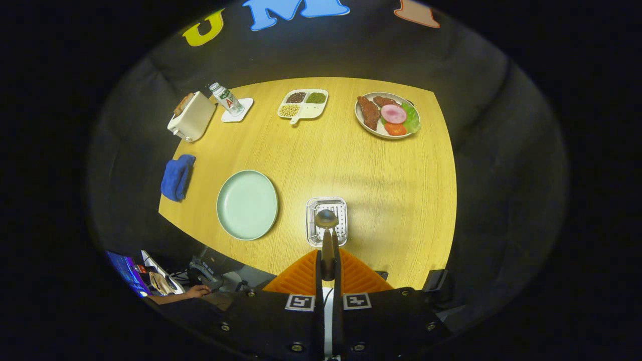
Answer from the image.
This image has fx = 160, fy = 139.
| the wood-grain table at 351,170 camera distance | 418 mm. |
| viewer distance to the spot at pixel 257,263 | 374 mm. |
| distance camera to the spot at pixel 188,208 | 454 mm. |
